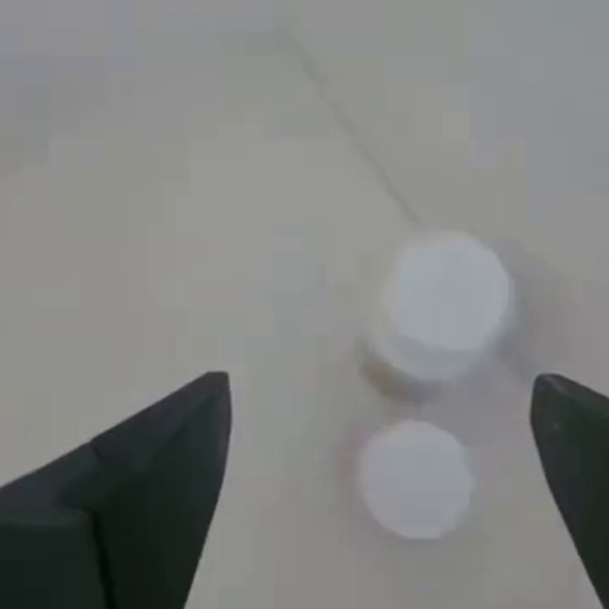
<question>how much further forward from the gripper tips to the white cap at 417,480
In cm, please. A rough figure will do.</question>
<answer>The remaining forward travel before the fingers are even with the white cap at 417,480 is 6 centimetres.</answer>
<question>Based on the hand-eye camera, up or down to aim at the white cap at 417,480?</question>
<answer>To be aimed dead at the white cap at 417,480, I should move in my camera view down.</answer>
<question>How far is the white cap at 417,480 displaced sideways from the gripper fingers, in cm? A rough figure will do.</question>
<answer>Taken left-right from the claw, the white cap at 417,480 is located 2 centimetres right.</answer>
